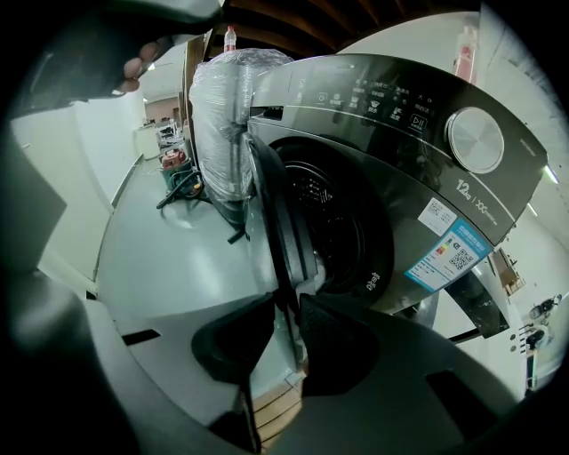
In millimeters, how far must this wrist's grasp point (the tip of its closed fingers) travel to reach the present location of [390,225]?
170

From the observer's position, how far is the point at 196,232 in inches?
36.32

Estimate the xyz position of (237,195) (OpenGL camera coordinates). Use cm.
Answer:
(-30.4, 21.1, -79.1)

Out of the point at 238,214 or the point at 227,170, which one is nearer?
the point at 227,170

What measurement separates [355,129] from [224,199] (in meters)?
0.876

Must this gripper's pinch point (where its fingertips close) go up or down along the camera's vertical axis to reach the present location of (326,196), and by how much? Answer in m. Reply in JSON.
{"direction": "up", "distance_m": 0.113}

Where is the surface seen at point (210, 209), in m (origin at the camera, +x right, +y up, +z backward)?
(-0.684, 0.177, -1.098)

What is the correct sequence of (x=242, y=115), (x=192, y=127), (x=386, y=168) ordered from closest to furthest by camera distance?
(x=386, y=168) → (x=242, y=115) → (x=192, y=127)

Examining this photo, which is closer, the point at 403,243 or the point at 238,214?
the point at 403,243

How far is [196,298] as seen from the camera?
2.084 feet

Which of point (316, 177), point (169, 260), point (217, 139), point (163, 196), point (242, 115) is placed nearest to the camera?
point (316, 177)

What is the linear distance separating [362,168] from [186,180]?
1.226 metres

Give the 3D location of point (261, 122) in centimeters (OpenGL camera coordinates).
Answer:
(-6.4, 27.1, -28.5)

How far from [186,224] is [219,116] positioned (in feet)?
2.774

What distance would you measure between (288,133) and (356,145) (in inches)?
5.65

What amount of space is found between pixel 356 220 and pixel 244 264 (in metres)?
0.749

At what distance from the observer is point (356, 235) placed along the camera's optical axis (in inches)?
8.75

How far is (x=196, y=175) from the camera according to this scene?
1006 mm

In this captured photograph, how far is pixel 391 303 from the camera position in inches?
7.76

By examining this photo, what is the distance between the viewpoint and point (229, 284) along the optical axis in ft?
2.346

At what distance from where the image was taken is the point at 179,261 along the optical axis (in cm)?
75.3

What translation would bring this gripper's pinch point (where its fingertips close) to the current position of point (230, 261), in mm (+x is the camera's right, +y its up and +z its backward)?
(-352, -155, -702)

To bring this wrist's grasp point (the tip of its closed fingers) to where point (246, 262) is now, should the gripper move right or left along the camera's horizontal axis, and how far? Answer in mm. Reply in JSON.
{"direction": "left", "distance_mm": 248}

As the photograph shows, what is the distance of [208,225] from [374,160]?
1117 mm

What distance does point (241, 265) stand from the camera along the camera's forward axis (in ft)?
2.633

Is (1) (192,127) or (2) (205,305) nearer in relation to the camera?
(2) (205,305)

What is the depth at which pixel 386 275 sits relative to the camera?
19.2 centimetres
